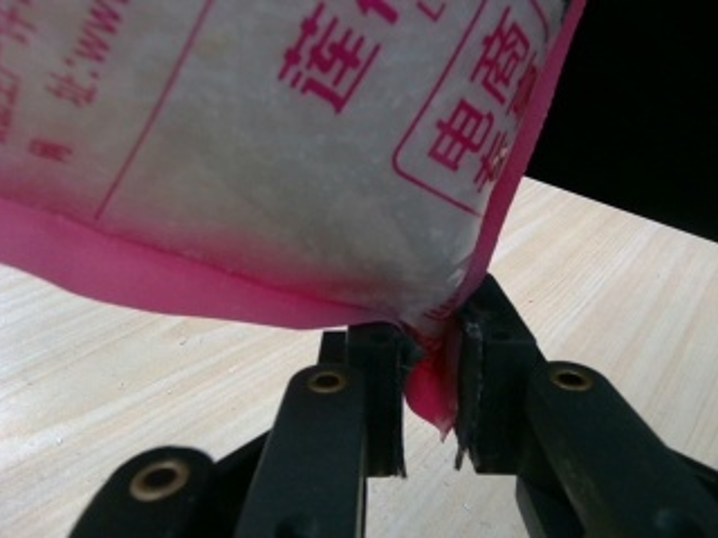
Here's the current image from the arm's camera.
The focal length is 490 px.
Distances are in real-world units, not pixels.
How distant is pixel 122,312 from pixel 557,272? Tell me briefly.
Pixel 557,272 and pixel 122,312 are 20.2 cm apart.

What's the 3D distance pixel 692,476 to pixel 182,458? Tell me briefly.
The estimated distance from pixel 182,458 to pixel 692,476 is 5.9 cm.

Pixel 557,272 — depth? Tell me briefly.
The depth of pixel 557,272 is 24.3 cm.

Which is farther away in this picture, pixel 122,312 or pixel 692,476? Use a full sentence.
Of pixel 122,312 and pixel 692,476, the more remote from the camera is pixel 122,312.

